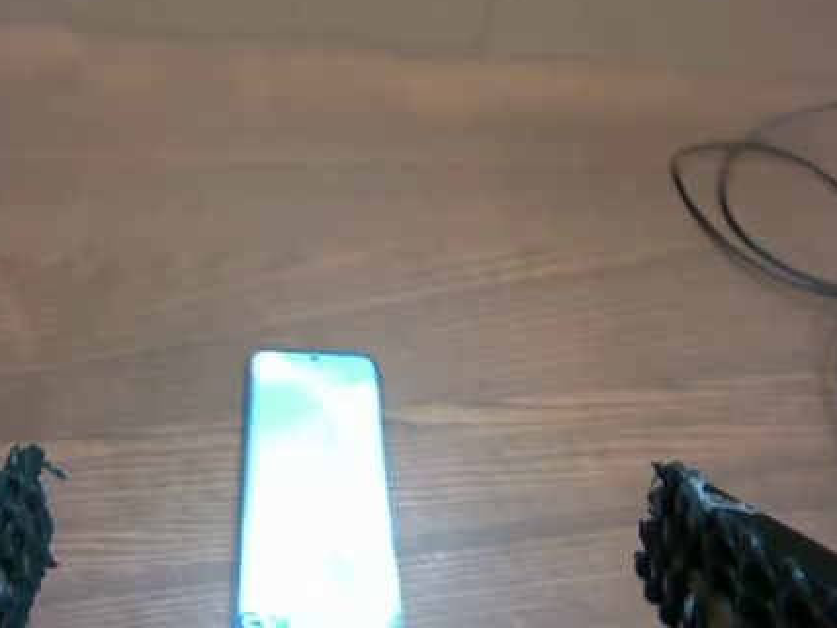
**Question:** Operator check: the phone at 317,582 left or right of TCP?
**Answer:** Left, that's it.

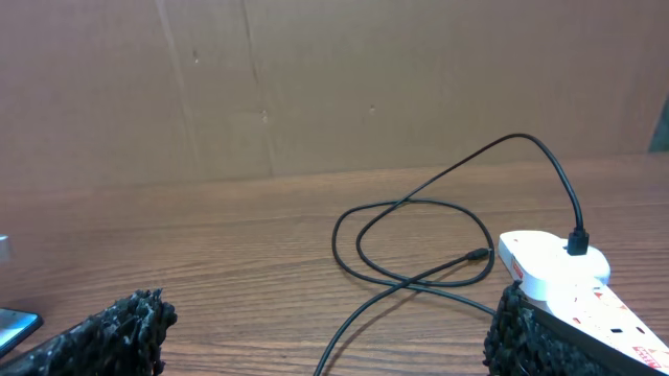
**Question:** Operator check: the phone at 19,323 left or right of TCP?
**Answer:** Left, that's it.

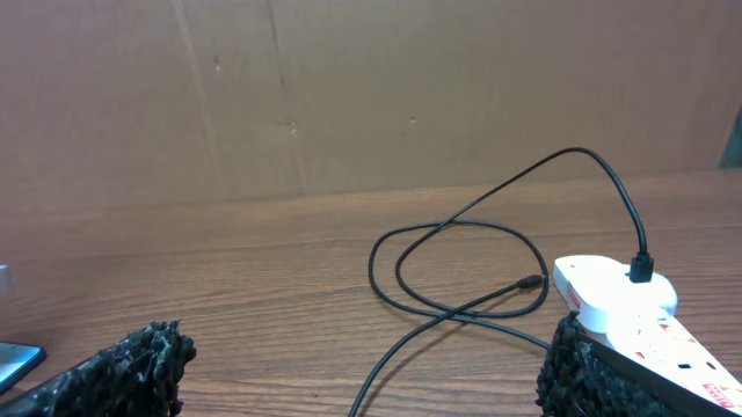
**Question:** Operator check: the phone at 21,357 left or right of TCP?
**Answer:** Left, that's it.

